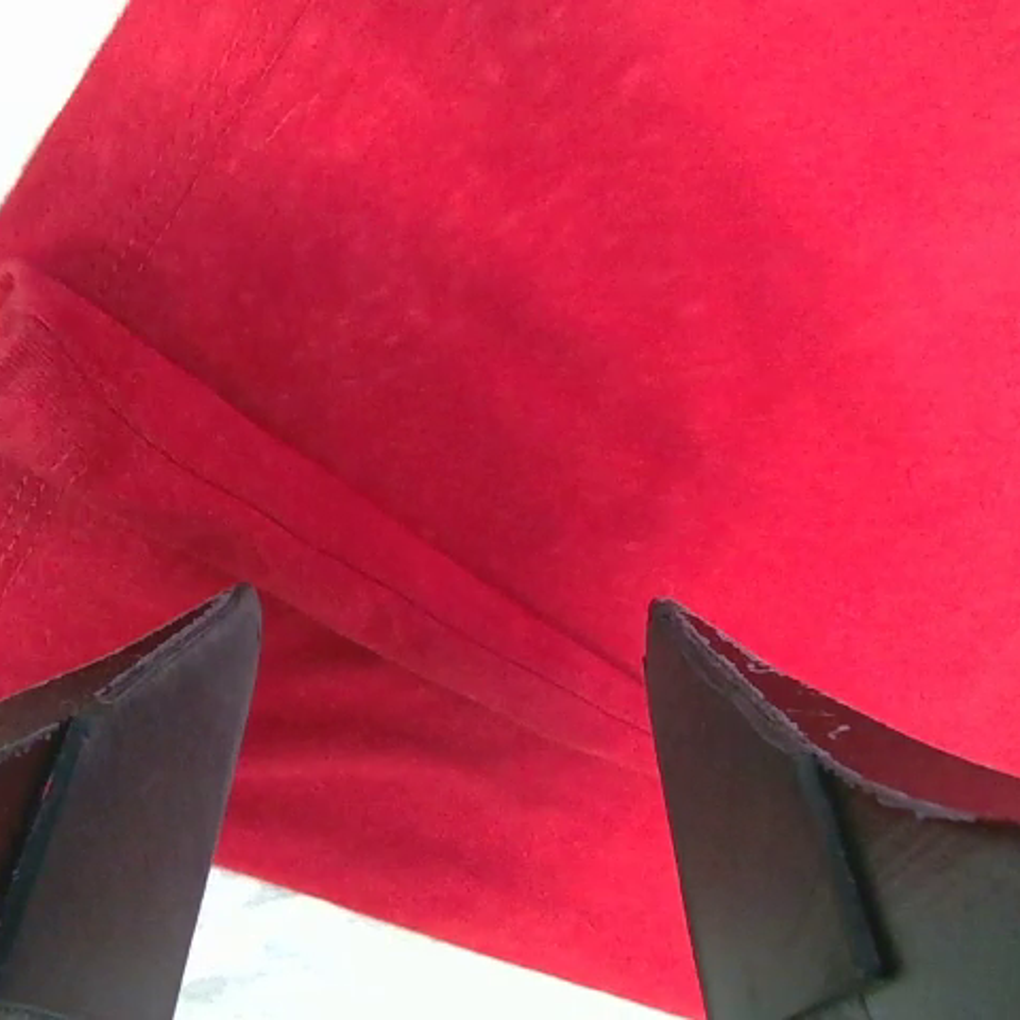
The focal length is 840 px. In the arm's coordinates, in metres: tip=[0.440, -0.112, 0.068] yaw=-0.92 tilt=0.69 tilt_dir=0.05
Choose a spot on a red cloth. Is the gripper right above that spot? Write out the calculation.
Red cloth: pixel (474, 328)
Going straight down, the gripper lands at: (370, 528)
Gap right in the image ≈ 0.025 m
Gap up in the image ≈ 0.045 m
Image right, in the arm's axes = (cos(yaw), sin(yaw)) = (cos(-0.92), sin(-0.92)) = (0.606, -0.796)
Image up, in the arm's axes = (-sin(yaw), cos(yaw)) = (0.796, 0.606)
Move = gap right × image right + gap up × image up = 0.025 × (0.606, -0.796) + 0.045 × (0.796, 0.606) = (0.051, 0.007) m
Target = tip + move = (0.440, -0.112) + (0.051, 0.007) = (0.491, -0.105) m
Distance to move = √(0.051² + 0.007²) = 0.051 m
Lined up (within 0.02 m)? 0.051 ≥ 0.02, so no
